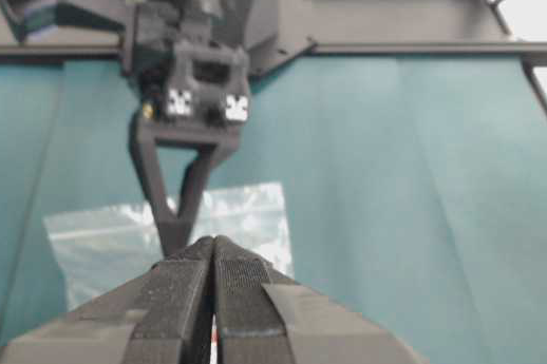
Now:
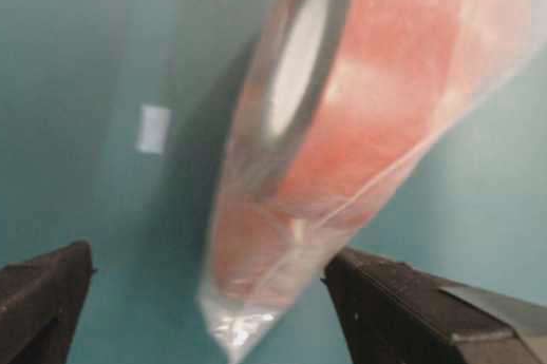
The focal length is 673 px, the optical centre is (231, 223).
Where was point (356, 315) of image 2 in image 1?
on the gripper
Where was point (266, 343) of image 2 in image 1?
out of view
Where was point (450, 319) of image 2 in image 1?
on the gripper
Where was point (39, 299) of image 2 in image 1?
on the gripper
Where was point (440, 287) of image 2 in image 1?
on the gripper
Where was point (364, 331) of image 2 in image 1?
on the gripper
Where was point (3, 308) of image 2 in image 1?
on the gripper
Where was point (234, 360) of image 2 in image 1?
out of view
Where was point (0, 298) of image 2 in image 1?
on the gripper
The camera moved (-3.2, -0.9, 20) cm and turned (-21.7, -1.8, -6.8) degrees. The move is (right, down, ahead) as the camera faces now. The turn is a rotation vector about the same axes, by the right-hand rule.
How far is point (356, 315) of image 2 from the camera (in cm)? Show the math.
Same point in image 1: it moves with the camera, so can't triangulate
Depth by eye ≈ 13.6 cm
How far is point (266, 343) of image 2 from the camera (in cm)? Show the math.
Same point in image 1: out of view, so can't triangulate
Depth by eye ≈ 19.9 cm
